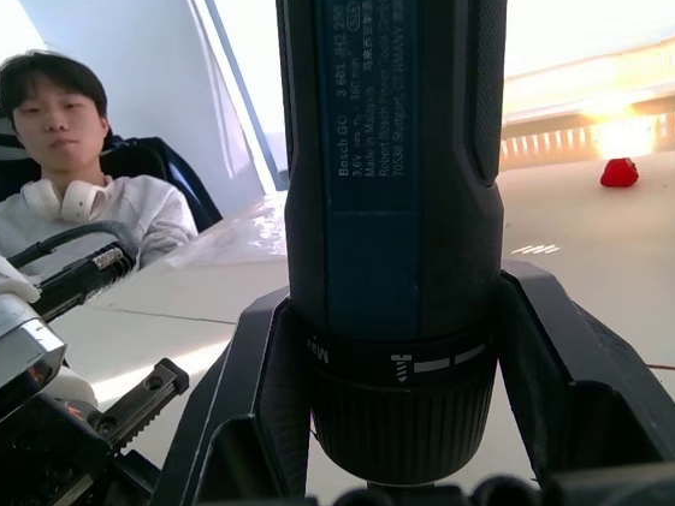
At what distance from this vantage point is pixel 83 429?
0.131 m

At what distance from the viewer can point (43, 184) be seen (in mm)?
898

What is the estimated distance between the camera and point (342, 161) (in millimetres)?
68

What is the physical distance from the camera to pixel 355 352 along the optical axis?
77 millimetres

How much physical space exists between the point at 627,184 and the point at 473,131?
1.501 ft

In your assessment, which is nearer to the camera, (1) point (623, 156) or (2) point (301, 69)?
(2) point (301, 69)

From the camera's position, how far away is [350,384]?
3.13 inches

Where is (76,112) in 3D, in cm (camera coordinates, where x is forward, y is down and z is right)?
(89.2, -26.3, -48.7)

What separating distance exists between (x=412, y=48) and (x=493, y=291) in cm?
4.0

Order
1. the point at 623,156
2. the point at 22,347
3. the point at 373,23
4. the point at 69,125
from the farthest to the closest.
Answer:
the point at 69,125, the point at 623,156, the point at 22,347, the point at 373,23

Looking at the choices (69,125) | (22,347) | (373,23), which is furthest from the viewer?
(69,125)

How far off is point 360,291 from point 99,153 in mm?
1001

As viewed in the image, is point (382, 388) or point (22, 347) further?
point (22, 347)

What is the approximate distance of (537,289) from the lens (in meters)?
0.073

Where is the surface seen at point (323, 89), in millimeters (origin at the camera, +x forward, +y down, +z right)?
(66, -23, -2)

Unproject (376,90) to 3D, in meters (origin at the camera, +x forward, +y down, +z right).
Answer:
(0.064, -0.022, 0.005)

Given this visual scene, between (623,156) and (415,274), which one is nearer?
(415,274)

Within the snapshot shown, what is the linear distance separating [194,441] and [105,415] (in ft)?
0.339

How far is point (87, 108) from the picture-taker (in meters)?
0.901

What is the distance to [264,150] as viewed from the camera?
1.111m

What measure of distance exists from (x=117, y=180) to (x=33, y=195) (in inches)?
5.81

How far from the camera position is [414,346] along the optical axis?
0.074 m

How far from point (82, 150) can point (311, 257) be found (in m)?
0.978
